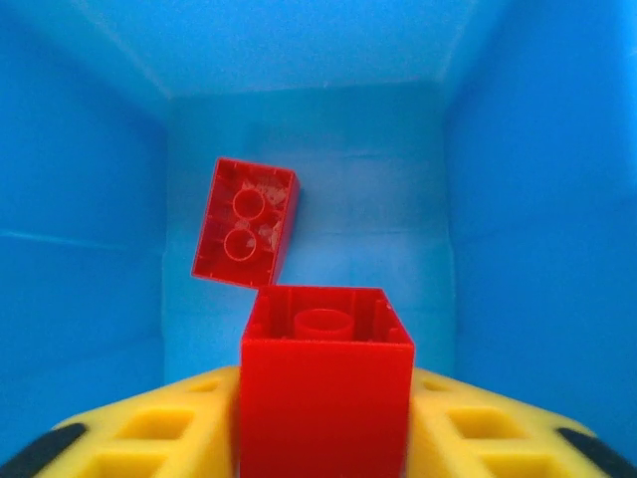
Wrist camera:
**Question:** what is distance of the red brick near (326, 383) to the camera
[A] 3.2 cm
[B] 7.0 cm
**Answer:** B

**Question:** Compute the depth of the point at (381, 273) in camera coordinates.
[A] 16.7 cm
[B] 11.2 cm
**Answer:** A

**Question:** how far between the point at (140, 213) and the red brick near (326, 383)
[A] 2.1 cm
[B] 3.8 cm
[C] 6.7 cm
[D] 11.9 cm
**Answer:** D

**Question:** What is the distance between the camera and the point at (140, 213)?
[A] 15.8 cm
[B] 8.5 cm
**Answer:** A

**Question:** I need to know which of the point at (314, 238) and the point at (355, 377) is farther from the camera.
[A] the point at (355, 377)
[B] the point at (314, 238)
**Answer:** B

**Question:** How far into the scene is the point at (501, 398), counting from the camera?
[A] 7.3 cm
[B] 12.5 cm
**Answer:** A

